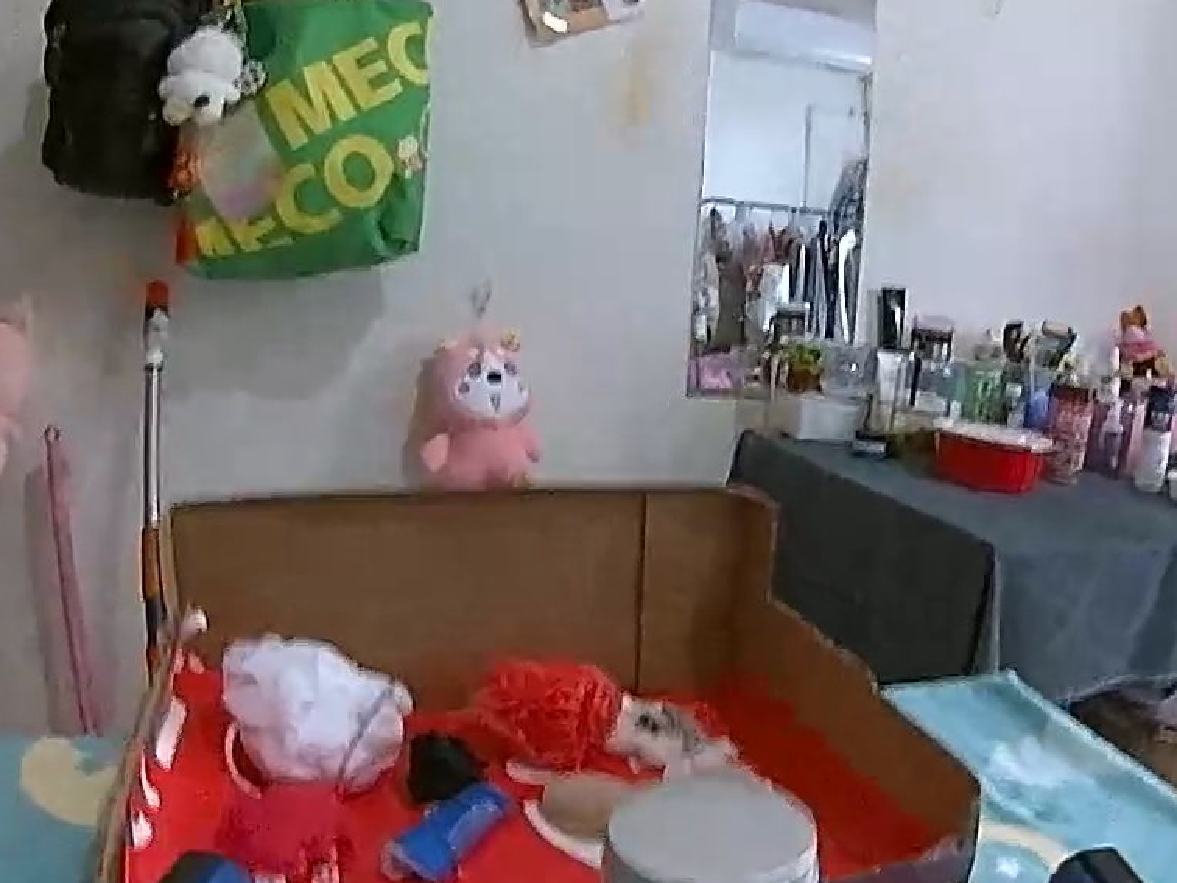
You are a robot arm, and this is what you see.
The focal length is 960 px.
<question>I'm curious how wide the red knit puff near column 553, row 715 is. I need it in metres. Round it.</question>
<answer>~0.08 meters</answer>
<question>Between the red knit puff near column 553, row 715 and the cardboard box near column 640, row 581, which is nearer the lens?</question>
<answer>the red knit puff</answer>
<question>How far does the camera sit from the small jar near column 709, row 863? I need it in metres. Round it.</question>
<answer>~0.23 meters</answer>
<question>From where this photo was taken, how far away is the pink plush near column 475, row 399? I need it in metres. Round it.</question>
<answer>~1.32 meters</answer>
